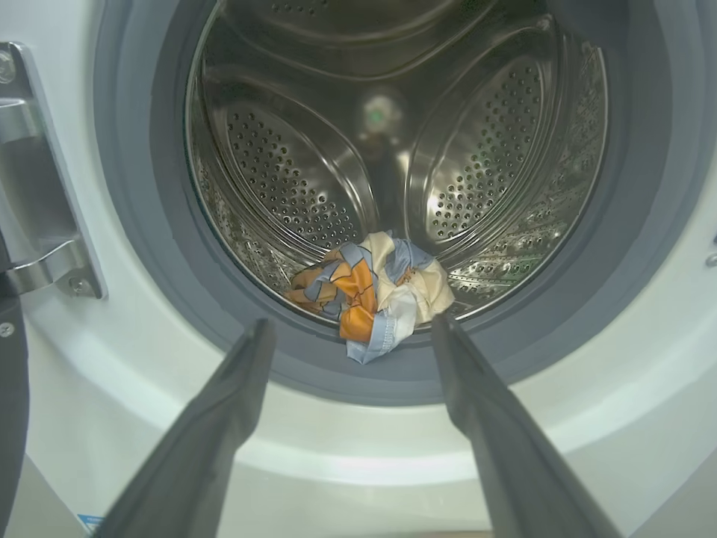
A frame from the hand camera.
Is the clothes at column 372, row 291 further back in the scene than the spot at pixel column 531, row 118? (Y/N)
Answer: N
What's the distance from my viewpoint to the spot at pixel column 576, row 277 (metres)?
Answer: 0.255 metres
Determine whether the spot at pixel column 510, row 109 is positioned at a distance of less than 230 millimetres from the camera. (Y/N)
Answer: N
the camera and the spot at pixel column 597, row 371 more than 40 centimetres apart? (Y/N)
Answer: N
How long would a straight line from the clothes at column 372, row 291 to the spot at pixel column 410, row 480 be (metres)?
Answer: 0.169 metres
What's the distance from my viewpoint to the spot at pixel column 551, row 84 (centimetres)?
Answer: 48.9 centimetres
